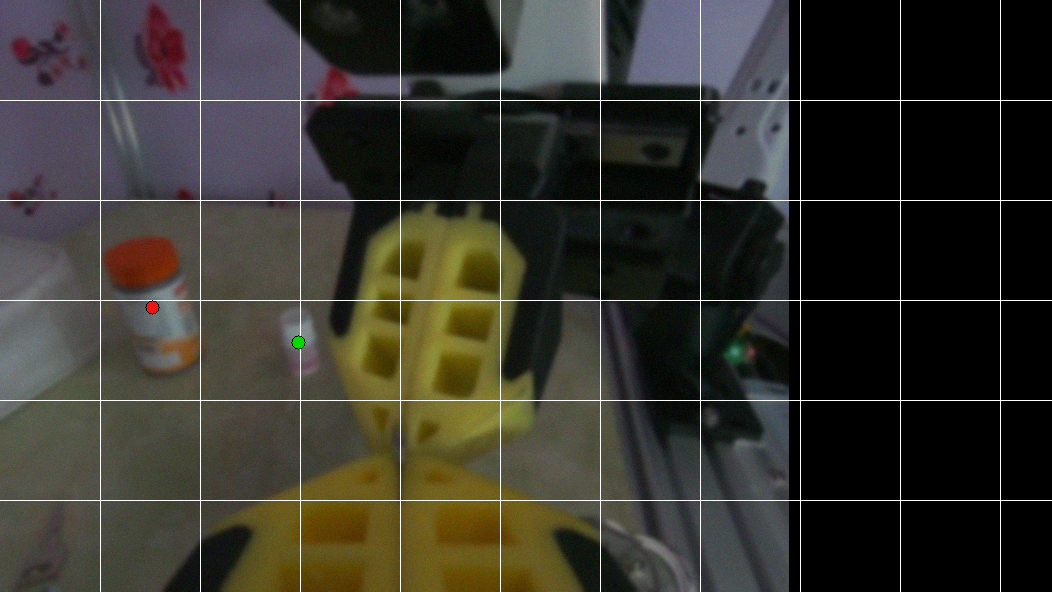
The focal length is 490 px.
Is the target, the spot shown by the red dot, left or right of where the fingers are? For the spot shown by the red dot, it's left.
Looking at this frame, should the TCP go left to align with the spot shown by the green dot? Yes
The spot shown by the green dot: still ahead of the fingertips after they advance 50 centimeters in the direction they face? No
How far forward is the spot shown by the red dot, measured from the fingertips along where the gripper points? Still 25.2 centimeters.
